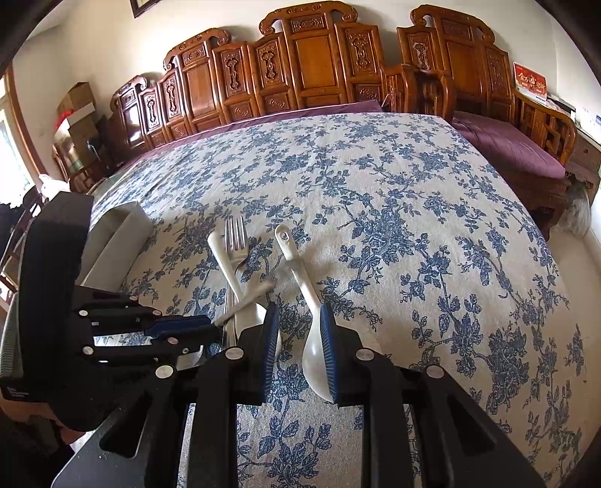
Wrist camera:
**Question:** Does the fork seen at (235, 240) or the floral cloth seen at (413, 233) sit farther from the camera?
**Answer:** The fork is the farther one.

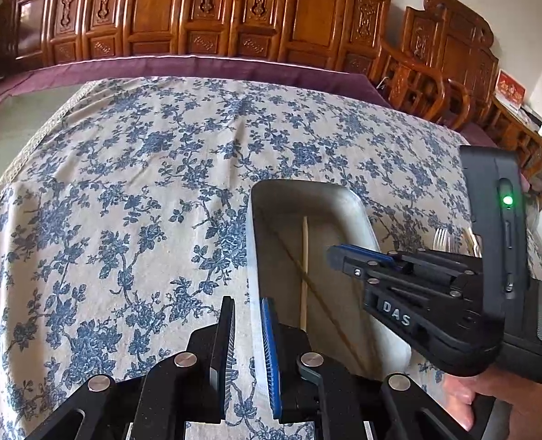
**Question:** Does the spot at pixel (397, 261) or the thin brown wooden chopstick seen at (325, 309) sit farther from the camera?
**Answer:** The thin brown wooden chopstick seen at (325, 309) is the farther one.

